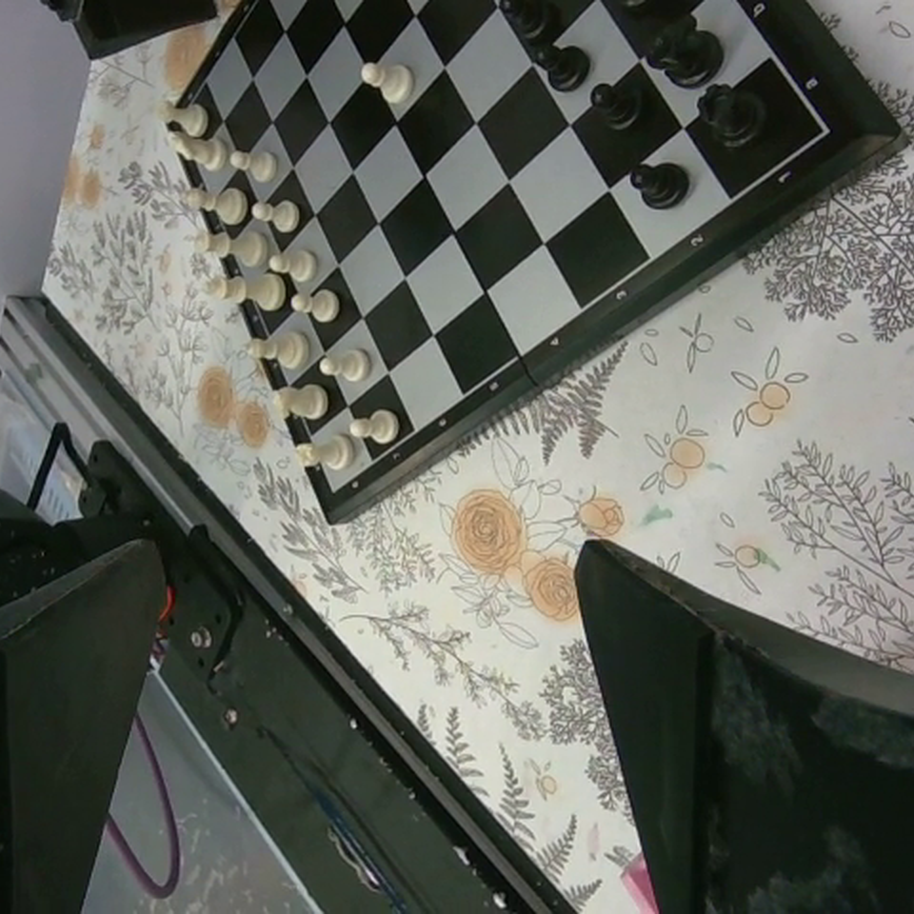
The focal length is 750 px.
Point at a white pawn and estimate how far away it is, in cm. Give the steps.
Location: (393, 80)
Endpoints: (365, 82), (414, 86)
Span in pixels = √((414 − 365)² + (86 − 82)²) = 49 px
True span ≈ 2.3 cm
Distance = focal length × true span ÷ span in pixels = 750 × 2.3 ÷ 49 = 35.2 cm
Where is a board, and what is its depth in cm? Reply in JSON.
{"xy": [486, 242], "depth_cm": 31.4}
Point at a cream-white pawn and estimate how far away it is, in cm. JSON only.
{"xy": [337, 452], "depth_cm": 38.1}
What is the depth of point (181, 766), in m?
0.536
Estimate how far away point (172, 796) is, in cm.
54.8
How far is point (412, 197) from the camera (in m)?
0.338
